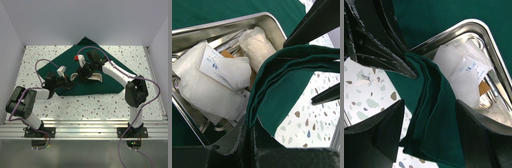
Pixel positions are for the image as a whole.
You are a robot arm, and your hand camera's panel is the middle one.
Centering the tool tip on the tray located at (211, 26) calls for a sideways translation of 5.2 centimetres left.
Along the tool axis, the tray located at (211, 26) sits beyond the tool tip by 10.4 centimetres.
